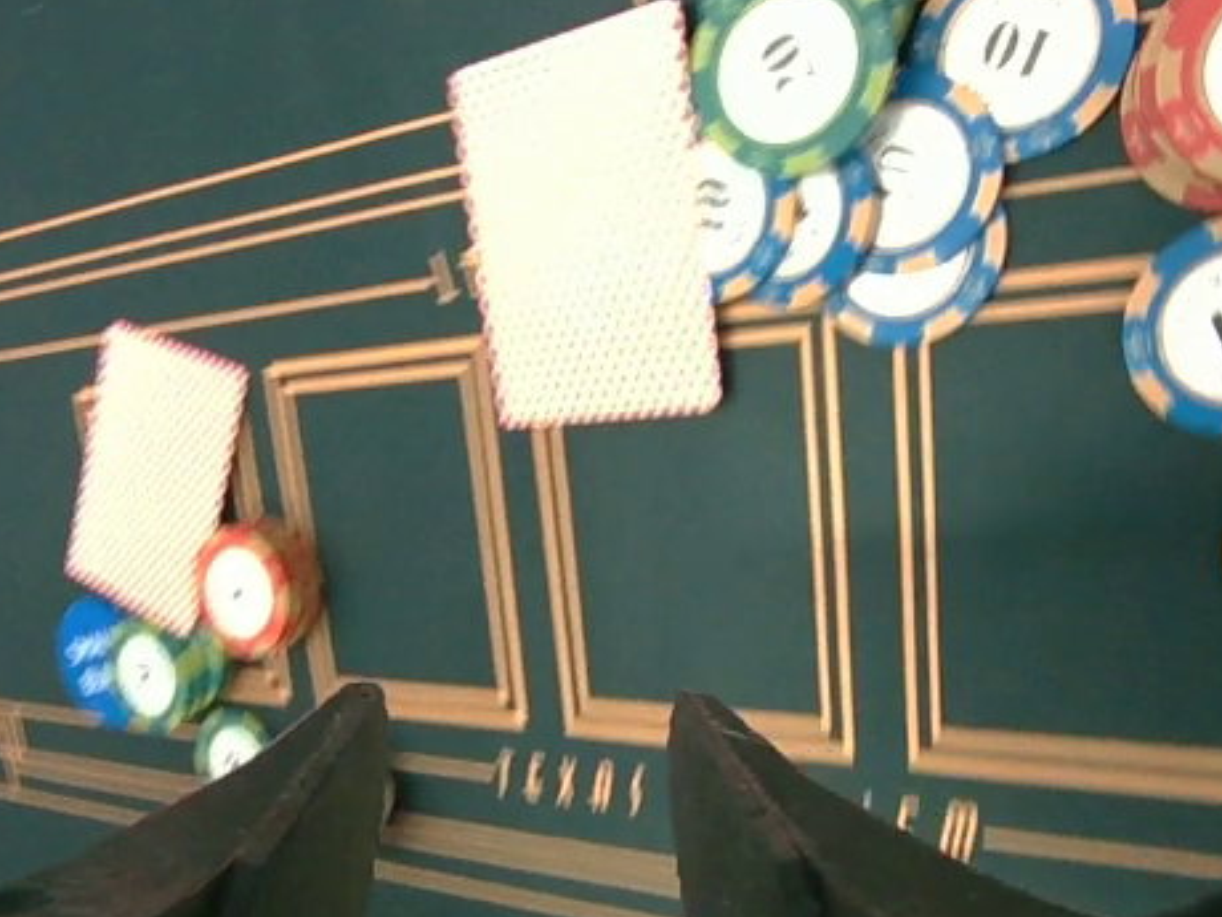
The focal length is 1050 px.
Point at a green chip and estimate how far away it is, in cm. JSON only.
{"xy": [798, 38], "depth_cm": 19.7}
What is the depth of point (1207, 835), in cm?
21.5
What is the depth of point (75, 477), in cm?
37.5
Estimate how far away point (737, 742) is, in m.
0.118
